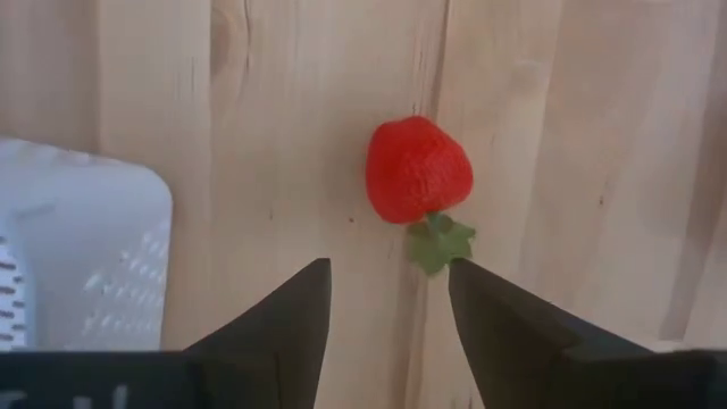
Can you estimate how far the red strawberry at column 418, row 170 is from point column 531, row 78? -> Approximately 2.7 in.
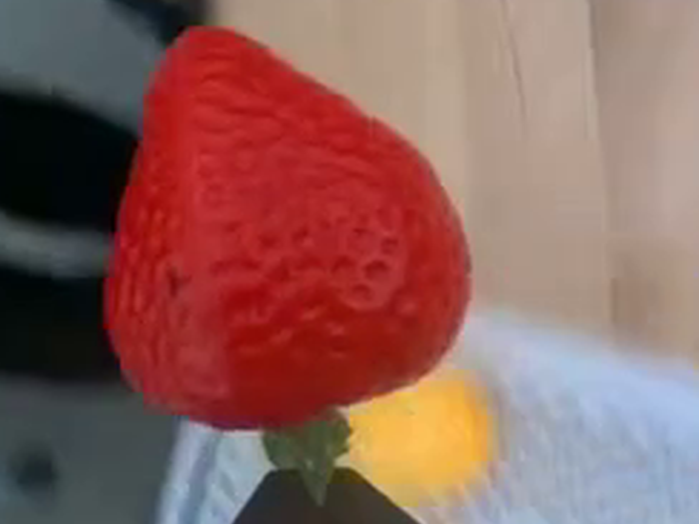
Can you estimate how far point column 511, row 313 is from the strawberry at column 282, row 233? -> Approximately 10.1 in.
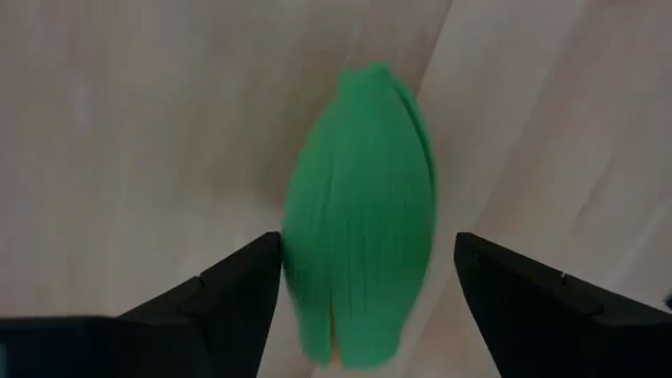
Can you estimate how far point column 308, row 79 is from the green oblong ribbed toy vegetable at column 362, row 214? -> Approximately 2.1 in.
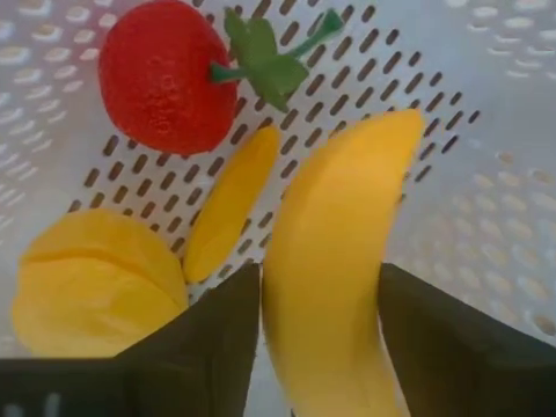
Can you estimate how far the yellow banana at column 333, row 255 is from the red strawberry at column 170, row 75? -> Approximately 2.5 in.
